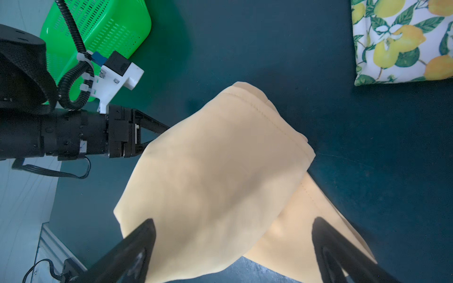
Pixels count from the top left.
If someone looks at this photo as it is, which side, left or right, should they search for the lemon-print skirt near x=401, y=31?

Right.

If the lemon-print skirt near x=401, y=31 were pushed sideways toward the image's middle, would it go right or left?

Left.

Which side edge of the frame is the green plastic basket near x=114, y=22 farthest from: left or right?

Right.

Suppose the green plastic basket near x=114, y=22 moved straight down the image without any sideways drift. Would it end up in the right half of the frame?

No.

